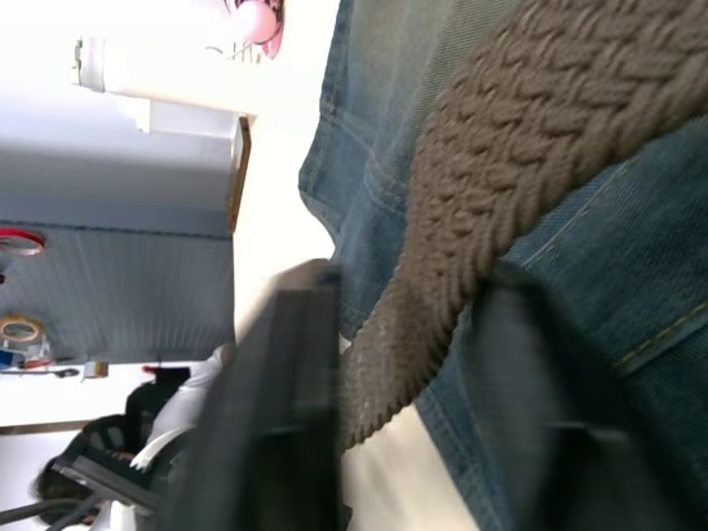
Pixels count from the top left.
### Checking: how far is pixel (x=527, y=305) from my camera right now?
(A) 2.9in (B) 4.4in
A

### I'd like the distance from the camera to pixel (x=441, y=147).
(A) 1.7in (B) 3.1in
B

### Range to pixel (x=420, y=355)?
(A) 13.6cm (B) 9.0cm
B

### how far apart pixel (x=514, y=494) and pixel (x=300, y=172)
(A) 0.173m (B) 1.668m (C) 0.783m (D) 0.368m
D

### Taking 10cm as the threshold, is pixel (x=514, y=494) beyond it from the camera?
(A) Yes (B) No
B

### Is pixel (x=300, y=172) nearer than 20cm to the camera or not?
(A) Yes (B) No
B

